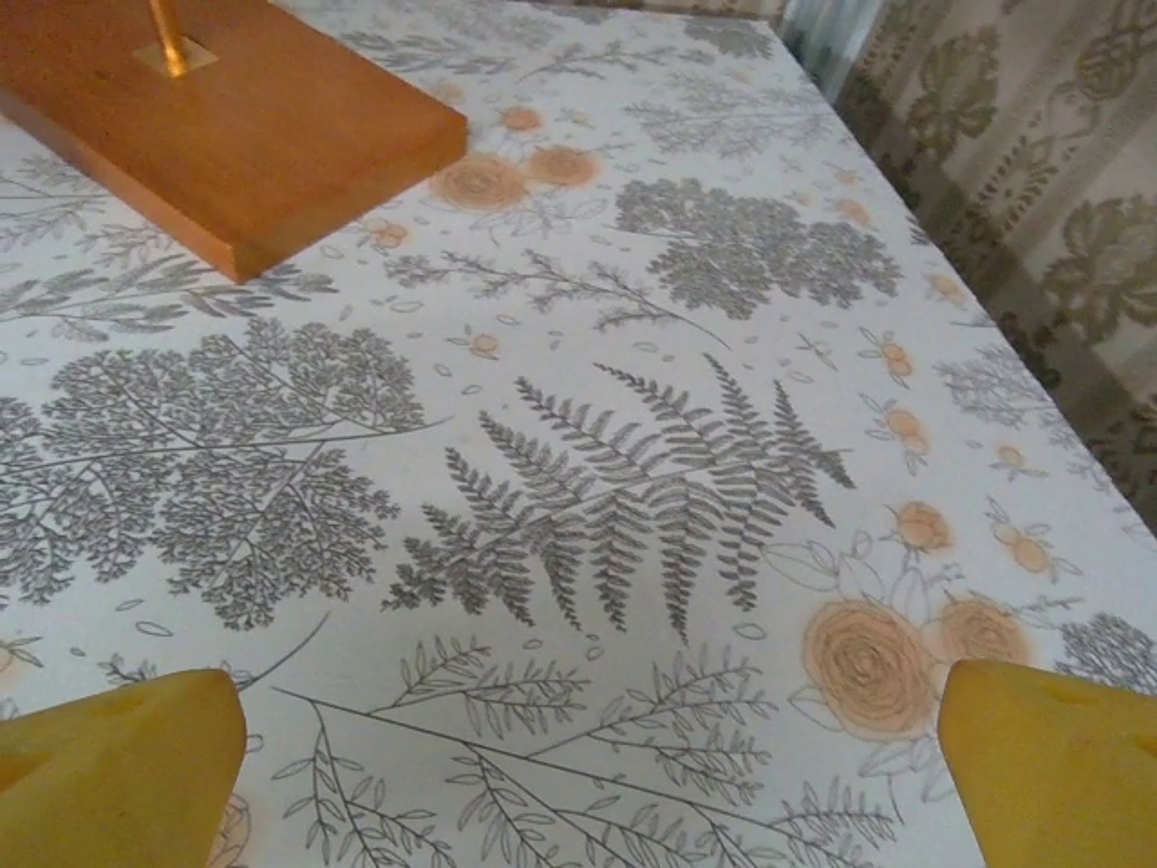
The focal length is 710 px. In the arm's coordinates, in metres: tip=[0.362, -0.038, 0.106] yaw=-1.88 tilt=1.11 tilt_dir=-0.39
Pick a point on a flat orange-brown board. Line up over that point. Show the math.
Flat orange-brown board: at (235, 109)
Spot straight below the gripper: (527, 825)
Gap right in the image ~ -0.126 m
Gap up in the image ~ 0.241 m
Image right, in the arm's axes = (cos(yaw), sin(yaw)) = (cos(-1.88), sin(-1.88)) = (-0.304, -0.953)
Image up, in the arm's axes = (-sin(yaw), cos(yaw)) = (0.953, -0.304)
Move = gap right * image right + gap up * image up = -0.126 * (-0.304, -0.953) + 0.241 * (0.953, -0.304) = (0.268, 0.047) m
Target = tip + move = (0.362, -0.038) + (0.268, 0.047) = (0.630, 0.009) m
Length of the move = sqrt(0.268**2 + 0.047**2) = 0.272 m
Already lined up (within 0.02 m)? 0.272 >= 0.02, so no
